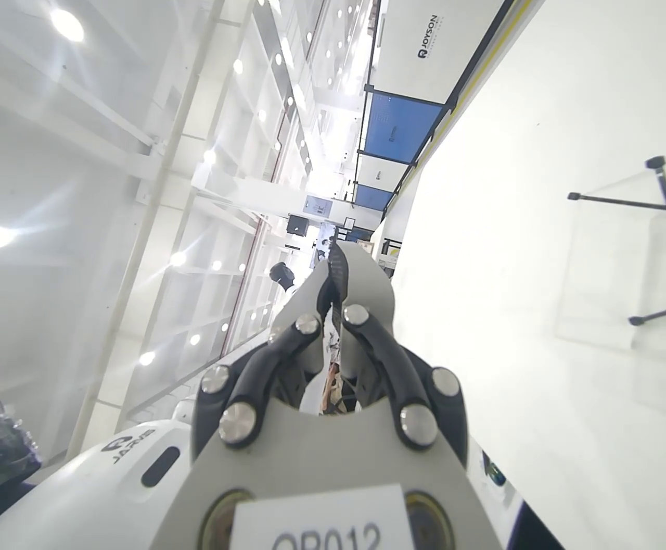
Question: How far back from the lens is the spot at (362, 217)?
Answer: It's 4.262 m away.

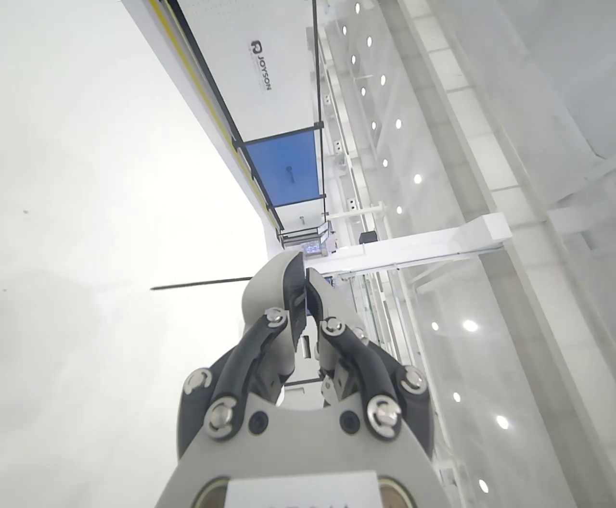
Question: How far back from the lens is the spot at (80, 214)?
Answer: It's 0.158 m away.

